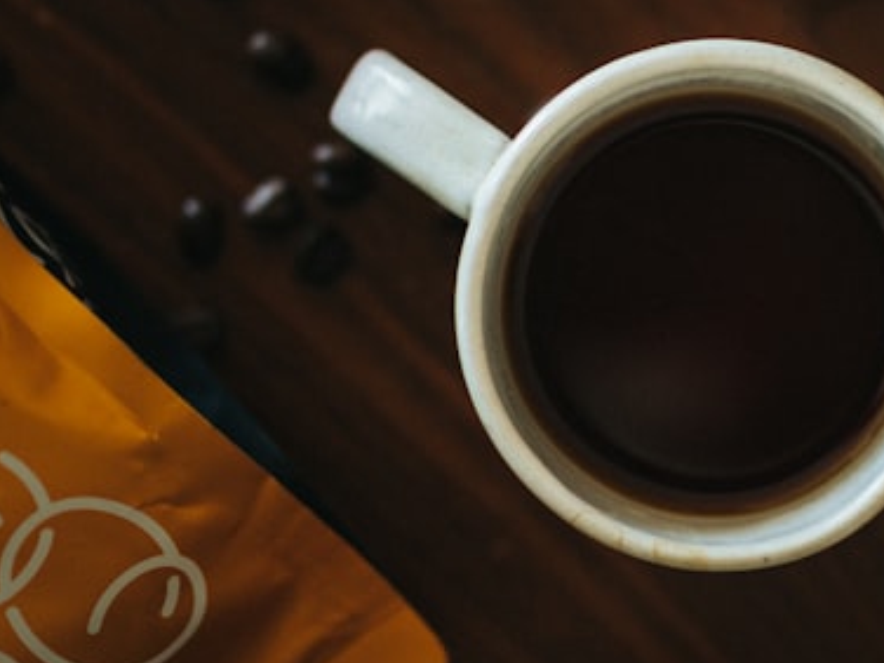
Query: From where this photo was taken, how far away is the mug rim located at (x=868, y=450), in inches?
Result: 13.7 inches
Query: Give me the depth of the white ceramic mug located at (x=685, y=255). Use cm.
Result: 37.1 centimetres
